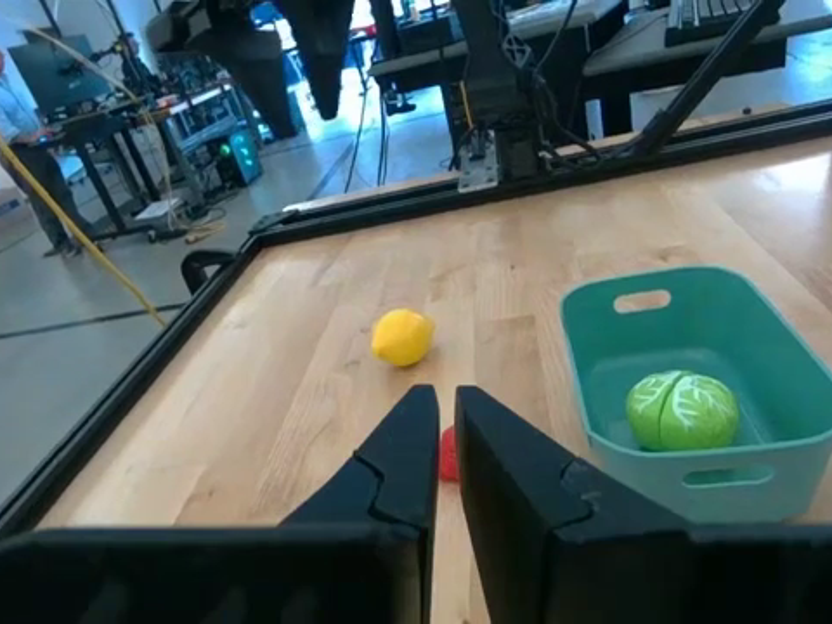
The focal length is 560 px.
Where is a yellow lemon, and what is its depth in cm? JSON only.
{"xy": [399, 340], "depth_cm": 40.8}
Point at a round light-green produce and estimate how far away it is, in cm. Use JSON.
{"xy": [680, 404], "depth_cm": 26.5}
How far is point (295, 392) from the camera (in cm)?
43.5
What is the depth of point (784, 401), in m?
0.272
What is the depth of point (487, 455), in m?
0.082
